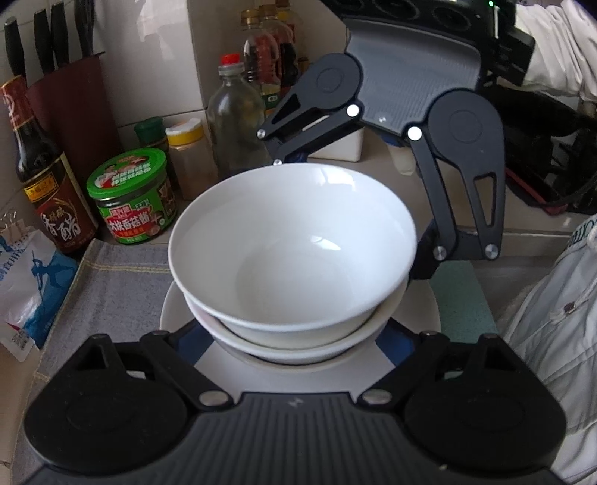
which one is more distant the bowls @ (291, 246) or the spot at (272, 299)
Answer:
the bowls @ (291, 246)
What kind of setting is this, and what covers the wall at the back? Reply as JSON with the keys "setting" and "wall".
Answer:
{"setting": "kitchen counter", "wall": "white tiles"}
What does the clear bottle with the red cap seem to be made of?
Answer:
It seems to be made of clear glass or plastic.
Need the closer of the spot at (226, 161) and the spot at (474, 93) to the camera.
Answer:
the spot at (474, 93)
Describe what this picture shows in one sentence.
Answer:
A black two-jawed gripper is at a stack of white bowls on a white plate, with bottles, jars and a knife holder behind them, while another black gripper reaches in from the upper right.
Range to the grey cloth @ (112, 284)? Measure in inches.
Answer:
9.3 in
